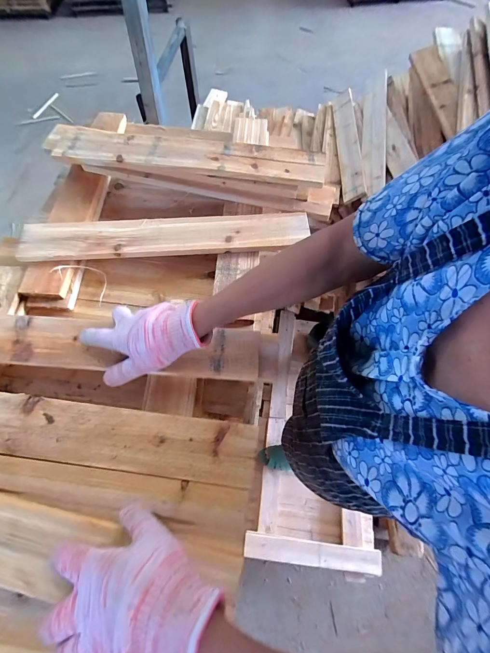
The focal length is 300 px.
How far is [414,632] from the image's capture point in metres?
1.539

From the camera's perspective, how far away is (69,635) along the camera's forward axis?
255mm

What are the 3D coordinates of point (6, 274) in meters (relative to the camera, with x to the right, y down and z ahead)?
(-0.408, -0.089, 0.520)

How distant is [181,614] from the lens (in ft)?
0.763

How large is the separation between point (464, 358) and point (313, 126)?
1.196 metres

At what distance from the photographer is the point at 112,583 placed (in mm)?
252

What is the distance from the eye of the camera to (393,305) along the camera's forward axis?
0.283 meters

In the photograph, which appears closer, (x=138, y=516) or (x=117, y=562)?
(x=117, y=562)

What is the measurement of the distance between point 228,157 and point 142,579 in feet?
1.930

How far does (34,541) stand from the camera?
316 millimetres

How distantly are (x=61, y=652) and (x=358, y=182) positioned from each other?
1105mm

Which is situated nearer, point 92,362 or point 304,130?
point 92,362

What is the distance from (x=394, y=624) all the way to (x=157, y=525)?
2039 mm

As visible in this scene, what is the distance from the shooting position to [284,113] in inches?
47.98

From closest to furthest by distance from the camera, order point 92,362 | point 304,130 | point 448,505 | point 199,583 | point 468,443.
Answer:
point 468,443, point 448,505, point 199,583, point 92,362, point 304,130

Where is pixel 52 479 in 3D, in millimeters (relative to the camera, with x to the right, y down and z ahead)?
(-230, 183, 362)

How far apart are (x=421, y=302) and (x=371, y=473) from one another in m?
0.170

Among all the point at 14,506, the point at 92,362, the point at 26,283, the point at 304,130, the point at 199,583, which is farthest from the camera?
the point at 304,130

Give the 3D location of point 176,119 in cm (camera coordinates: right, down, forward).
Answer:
(-30.2, -91.8, 134.5)

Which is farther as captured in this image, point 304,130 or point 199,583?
point 304,130

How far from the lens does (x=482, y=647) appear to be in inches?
8.12

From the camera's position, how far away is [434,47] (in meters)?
0.932

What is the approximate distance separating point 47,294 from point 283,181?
44.6 centimetres
